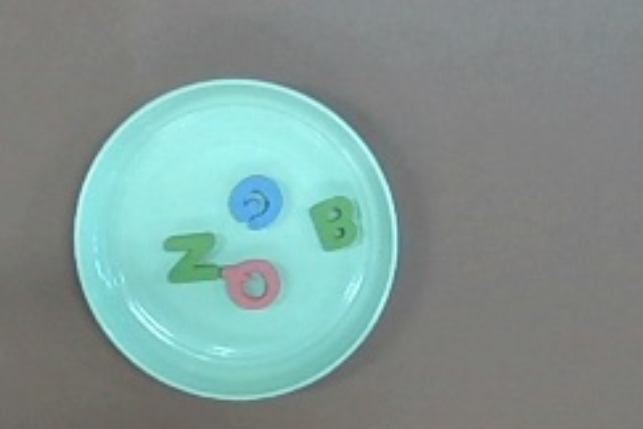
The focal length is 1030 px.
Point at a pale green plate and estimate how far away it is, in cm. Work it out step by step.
Position in the image: (234, 231)
Endpoints: (75, 239), (395, 239)
Apparent size = 395 − 75 = 320 px
Real size ≈ 19.7 cm
Distance = focal length × real size / apparent size = 1030 × 19.7 / 320 = 63.4 cm
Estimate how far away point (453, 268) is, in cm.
65.2
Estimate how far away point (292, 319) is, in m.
0.656
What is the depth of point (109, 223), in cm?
64.2
